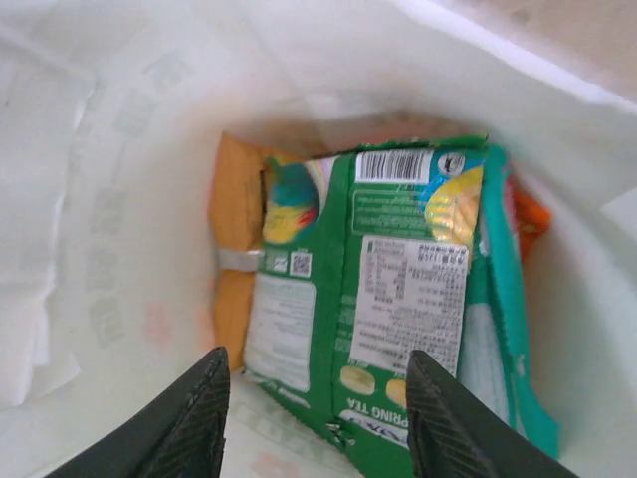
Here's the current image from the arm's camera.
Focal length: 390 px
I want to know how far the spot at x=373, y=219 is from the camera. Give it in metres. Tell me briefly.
0.184 m.
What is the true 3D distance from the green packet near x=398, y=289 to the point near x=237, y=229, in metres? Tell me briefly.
About 0.107 m, straight-line.
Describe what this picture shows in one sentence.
A black two-fingered gripper points down into a white, bag-like container where a green printed packet lies with some orange material showing behind it.
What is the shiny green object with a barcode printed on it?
A printed packet
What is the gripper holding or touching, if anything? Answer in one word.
Nothing
